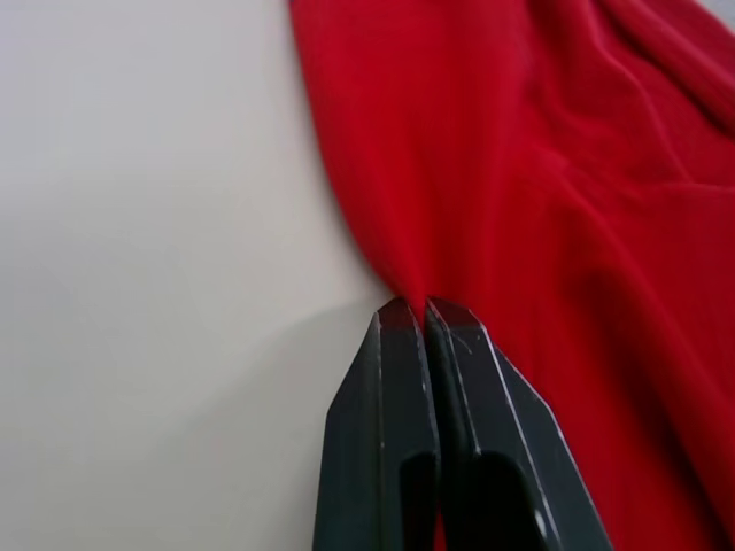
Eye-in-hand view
Operator: Distance of the cloth located at <517, 207> relative to the surface at <604, 110>?
Robot: 65 mm
Operator: Which is the closer of the two, the surface at <303, 101> or the surface at <604, 110>?
Robot: the surface at <303, 101>
Operator: Which is at less depth: the surface at <490, 209> or the surface at <278, 444>?
Robot: the surface at <278, 444>
Operator: What's the z-distance of the cloth located at <517, 207> from the camera?
Robot: 114 mm
Operator: Can you measure the surface at <278, 444> to the surface at <546, 240>?
Robot: 78 mm
Operator: Distance, the surface at <536, 243> to the surface at <303, 101>?
Robot: 74 mm
Operator: How far apart are the surface at <490, 209> and the surface at <315, 196> in real space, point to point?
Robot: 43 mm
